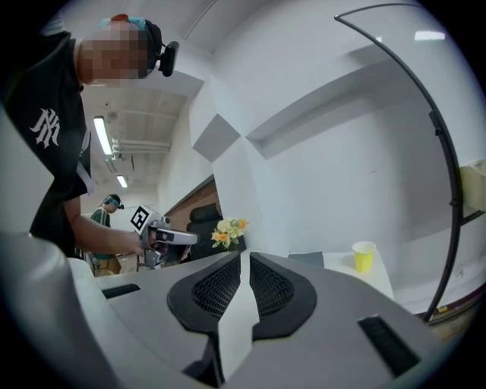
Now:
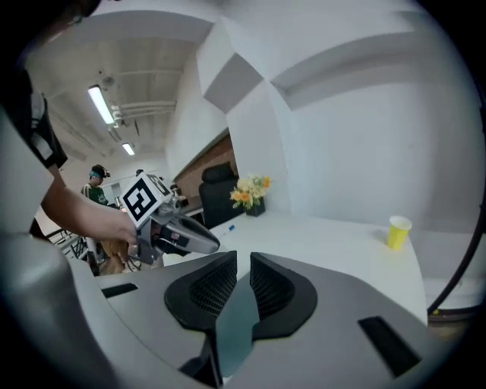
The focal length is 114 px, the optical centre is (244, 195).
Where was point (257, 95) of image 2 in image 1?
[235, 148]
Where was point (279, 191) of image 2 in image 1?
[256, 230]
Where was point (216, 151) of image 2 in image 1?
[203, 193]
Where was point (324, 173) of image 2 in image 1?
[297, 211]
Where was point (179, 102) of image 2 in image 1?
[173, 145]
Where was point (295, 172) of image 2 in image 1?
[270, 212]
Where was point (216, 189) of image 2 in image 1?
[201, 228]
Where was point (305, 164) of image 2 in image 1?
[279, 204]
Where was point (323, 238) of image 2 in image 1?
hidden
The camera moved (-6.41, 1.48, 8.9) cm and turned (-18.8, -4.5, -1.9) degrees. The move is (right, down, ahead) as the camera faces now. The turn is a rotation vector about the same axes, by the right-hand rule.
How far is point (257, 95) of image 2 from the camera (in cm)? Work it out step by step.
Match in image 1: (235, 148)
Lens distortion: too large to triangulate
Depth ≈ 50.8 cm
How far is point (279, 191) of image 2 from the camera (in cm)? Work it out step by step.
Match in image 1: (256, 230)
Lens distortion: small
Corrected for the turn = (256, 230) rotated by (18.8, 4.5, 1.9) degrees = (264, 192)
Parallax in x = 264 - 279 = -15 px
Pixels from centre = 264 - 244 = 20 px
Depth = (focal length * move right - pixels from centre * move ahead) / parallax = (114 * (-6.41) - 20 * 8.9) / (-15) = (-730.74 - 178) / (-15) = -908.74 / (-15) = 60.6 cm
